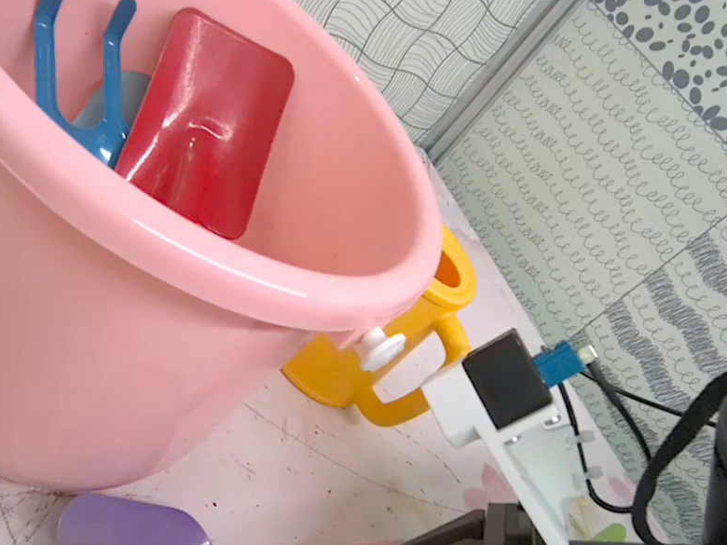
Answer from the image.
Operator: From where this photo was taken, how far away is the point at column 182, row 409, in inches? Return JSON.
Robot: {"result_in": 9.1}
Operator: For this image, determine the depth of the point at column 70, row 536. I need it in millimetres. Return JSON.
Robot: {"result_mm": 247}
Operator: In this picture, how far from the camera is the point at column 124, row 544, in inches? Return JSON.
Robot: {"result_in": 10.4}
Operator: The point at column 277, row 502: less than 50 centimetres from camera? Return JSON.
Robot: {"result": true}
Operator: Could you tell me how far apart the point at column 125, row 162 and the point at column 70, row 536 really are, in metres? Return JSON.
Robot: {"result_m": 0.162}
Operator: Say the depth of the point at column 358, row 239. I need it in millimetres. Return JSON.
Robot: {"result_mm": 294}
